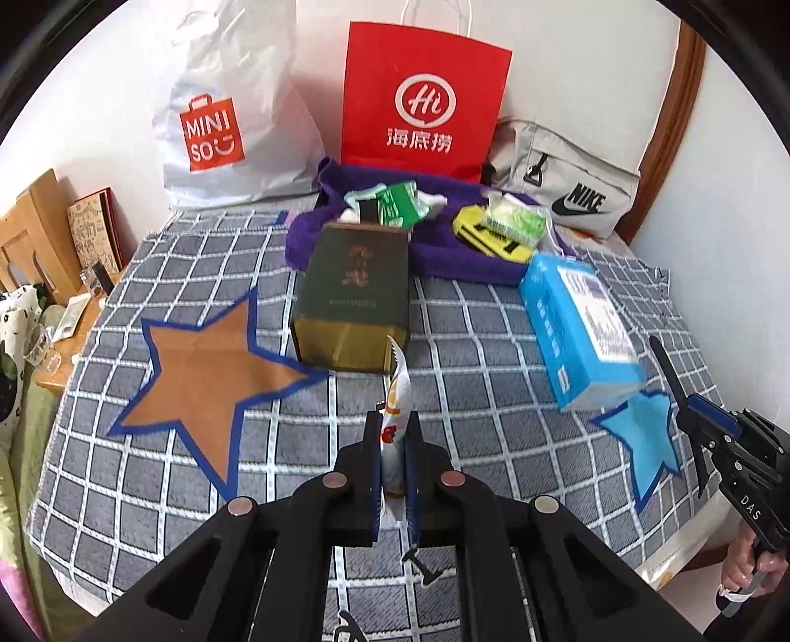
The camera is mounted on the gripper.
How much jaw opening does the dark green box at (356, 301) require?
(A) 6.1 inches
(B) 3.0 inches
(C) 1.5 inches
(B) 3.0 inches

Camera distance of the dark green box at (356, 301)?
(A) 7.9 inches
(B) 4.4 inches
(C) 14.1 inches
(A) 7.9 inches

The thin white snack packet at (397, 395) is how far from the camera?
(A) 4.2 inches
(B) 2.9 inches
(A) 4.2 inches

Can you tell me whether the grey Nike bag at (567, 183) or the red paper bag at (424, 99) is closer to the camera?
(A) the grey Nike bag
(B) the red paper bag
(B) the red paper bag

Ranking the strap at (536, 169) and the purple towel at (444, 257) by distance from the camera, which comes out farther?
(A) the purple towel
(B) the strap
(B) the strap

